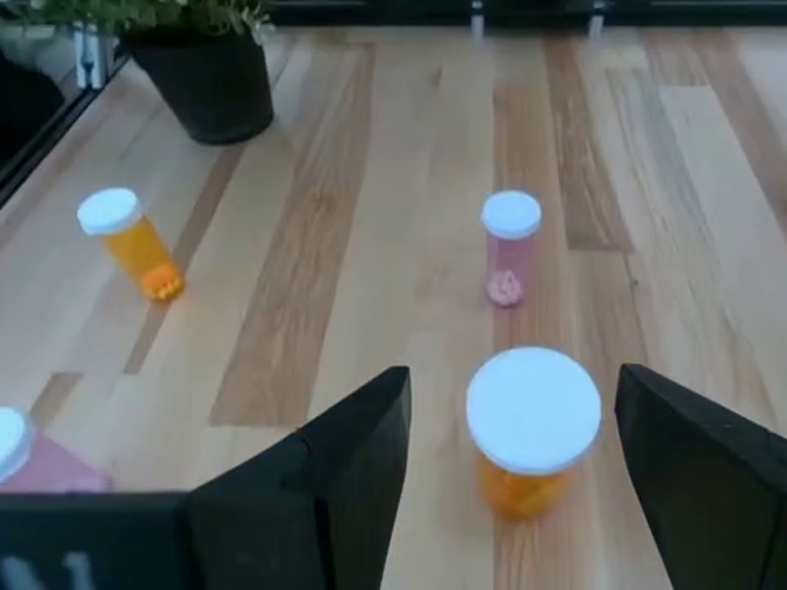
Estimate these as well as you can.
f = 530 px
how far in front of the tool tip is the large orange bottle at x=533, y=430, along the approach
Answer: 51 mm
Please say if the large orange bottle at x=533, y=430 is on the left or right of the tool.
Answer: right
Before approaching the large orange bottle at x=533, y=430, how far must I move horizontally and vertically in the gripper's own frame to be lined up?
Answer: right by 12 mm, down by 45 mm
